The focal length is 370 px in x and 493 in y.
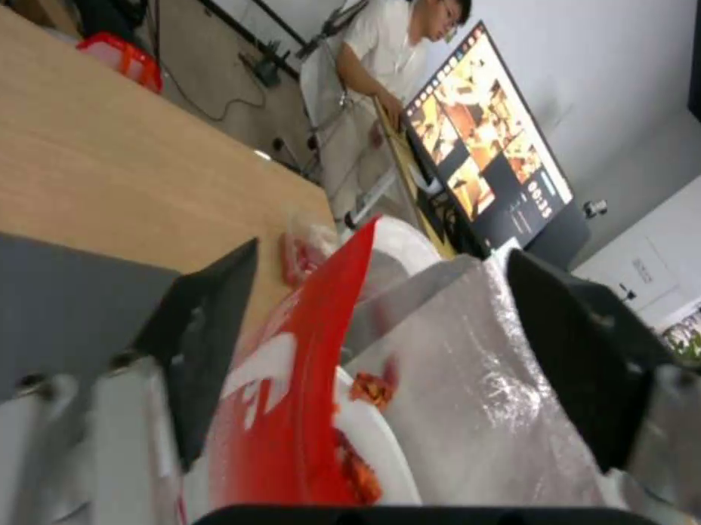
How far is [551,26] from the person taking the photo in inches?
132.25

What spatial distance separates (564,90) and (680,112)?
5.277 feet

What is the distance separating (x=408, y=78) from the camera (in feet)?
7.345

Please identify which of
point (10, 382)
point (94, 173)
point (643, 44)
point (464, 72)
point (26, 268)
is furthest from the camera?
point (643, 44)

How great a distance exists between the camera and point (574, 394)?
0.330ft

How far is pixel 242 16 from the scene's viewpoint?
2.896m

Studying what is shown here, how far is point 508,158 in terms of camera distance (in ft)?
4.709

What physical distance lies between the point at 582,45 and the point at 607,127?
1.042 meters

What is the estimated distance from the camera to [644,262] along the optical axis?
149.25 inches

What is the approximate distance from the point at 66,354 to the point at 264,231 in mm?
342

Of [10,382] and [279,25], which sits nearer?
[10,382]

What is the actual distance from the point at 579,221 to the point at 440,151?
1.993 ft

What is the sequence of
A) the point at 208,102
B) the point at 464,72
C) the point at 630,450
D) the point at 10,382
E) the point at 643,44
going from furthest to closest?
the point at 643,44 → the point at 208,102 → the point at 464,72 → the point at 10,382 → the point at 630,450

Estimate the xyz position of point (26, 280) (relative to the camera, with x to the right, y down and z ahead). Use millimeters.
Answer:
(-303, 13, 343)

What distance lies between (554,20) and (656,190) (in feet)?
6.635

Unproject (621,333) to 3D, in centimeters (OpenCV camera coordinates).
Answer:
(6.6, 1.3, 8.9)

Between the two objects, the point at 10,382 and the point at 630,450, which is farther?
the point at 10,382

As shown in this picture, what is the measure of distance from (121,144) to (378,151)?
4.443 ft

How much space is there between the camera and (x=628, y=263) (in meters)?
3.885

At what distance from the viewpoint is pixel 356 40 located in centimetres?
195.5

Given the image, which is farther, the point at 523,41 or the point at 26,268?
the point at 523,41

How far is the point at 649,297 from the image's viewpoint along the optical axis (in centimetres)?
368.1

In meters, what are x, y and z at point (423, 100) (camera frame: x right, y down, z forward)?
(0.278, -0.466, 1.422)
